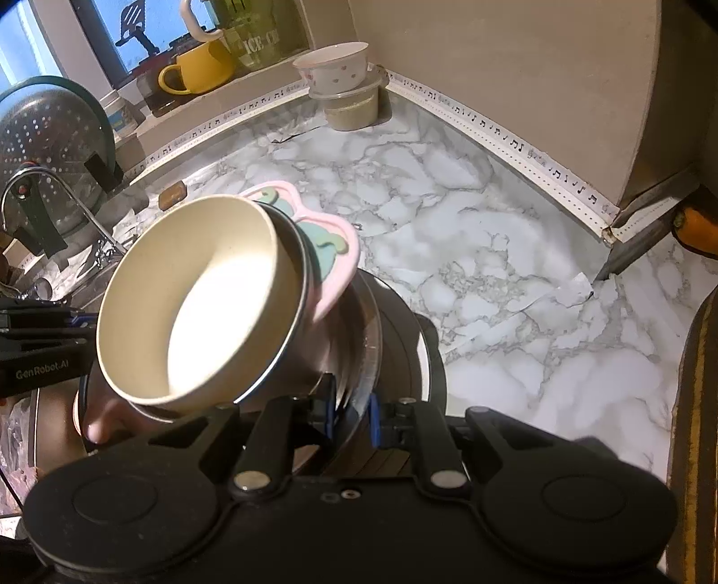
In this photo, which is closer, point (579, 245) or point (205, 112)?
point (579, 245)

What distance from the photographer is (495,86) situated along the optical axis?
246 millimetres

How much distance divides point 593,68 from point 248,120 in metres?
0.491

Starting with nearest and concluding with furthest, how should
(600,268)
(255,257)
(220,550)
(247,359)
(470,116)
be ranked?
(220,550)
(247,359)
(255,257)
(600,268)
(470,116)

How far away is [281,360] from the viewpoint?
11.2 cm

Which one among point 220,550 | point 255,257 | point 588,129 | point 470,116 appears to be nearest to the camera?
point 220,550

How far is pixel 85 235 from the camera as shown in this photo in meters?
0.469

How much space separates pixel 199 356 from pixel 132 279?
0.187ft

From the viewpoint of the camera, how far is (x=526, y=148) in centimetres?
25.8

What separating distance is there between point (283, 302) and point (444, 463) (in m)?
0.078

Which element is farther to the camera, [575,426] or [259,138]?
[259,138]

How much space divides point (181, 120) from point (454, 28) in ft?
1.403

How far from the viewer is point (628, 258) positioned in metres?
0.234

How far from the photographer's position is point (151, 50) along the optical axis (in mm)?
361

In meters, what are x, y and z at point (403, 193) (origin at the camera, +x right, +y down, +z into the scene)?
(0.056, -0.123, 0.351)

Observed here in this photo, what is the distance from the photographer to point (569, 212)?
225 millimetres

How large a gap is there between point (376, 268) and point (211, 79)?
0.423 m

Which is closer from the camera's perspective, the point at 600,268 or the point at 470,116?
the point at 600,268

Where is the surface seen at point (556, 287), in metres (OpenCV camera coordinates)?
(0.174, -0.015, 0.249)

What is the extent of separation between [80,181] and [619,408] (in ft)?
2.477

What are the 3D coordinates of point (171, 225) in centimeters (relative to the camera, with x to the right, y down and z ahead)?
(-9.6, -4.2, 15.5)

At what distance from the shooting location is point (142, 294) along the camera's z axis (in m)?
0.156

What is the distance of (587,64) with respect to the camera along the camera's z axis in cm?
13.9
